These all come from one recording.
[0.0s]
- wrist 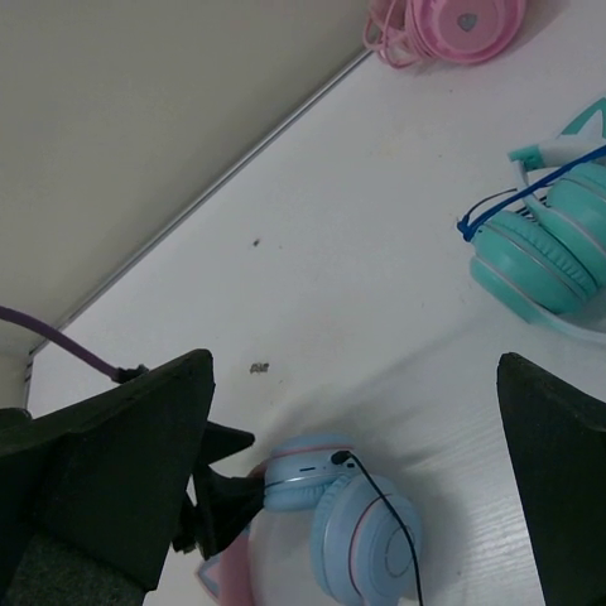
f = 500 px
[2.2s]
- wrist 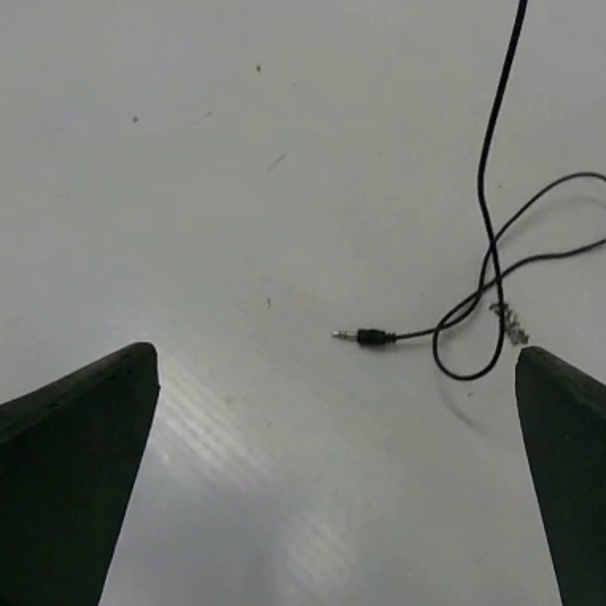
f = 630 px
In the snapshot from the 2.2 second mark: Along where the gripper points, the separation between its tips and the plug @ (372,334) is 0.109 m.
